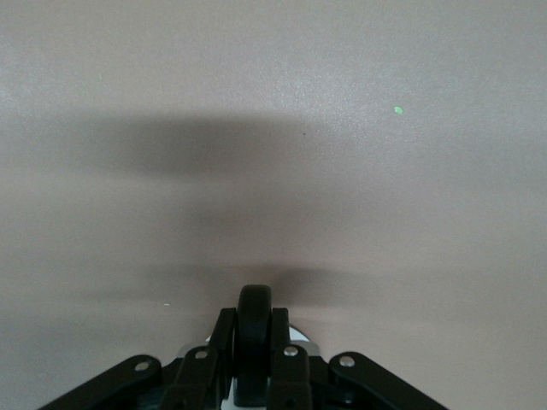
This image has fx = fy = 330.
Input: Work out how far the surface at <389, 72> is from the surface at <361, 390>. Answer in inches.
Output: 5.9
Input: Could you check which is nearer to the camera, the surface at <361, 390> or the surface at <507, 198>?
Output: surface at <361, 390>
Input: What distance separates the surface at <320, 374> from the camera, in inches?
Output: 4.4
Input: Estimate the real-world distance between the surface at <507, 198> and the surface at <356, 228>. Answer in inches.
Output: 3.5
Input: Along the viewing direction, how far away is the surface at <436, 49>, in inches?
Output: 6.7
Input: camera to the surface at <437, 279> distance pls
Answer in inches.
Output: 7.8
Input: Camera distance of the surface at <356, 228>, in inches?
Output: 7.6
